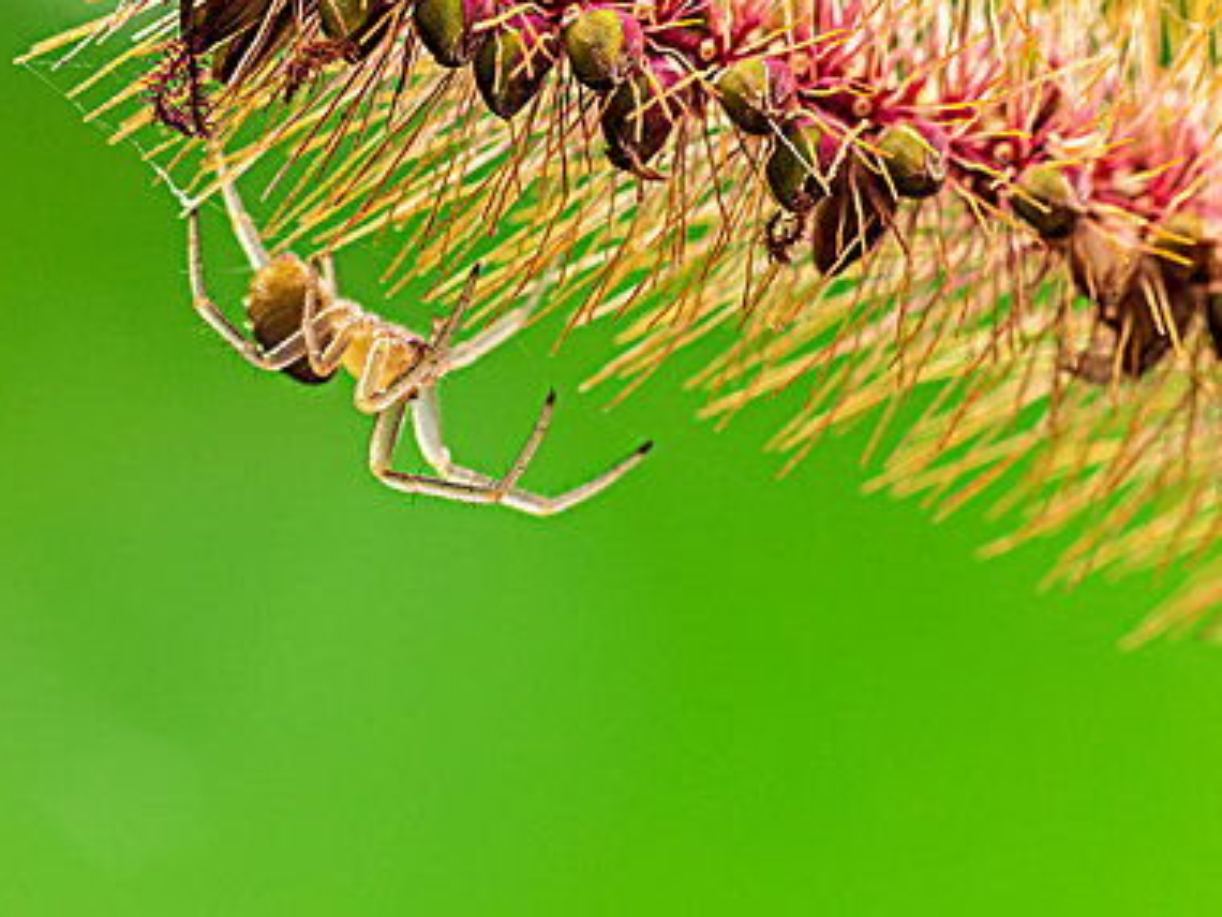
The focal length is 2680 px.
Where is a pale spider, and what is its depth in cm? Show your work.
Pixel: (377, 365)
Edge pixels: (191, 239), (583, 500)
Size in pixels = √((583 − 191)² + (500 − 239)²) = 471 px
Physical size ≈ 1.5 cm
Distance = focal length × physical size / size in pixels = 2680 × 1.5 / 471 = 8.5 cm
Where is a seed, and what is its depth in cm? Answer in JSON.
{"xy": [850, 217], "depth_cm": 6.7}
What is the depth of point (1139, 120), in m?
0.071
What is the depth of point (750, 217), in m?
0.071
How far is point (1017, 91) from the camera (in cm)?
6.8
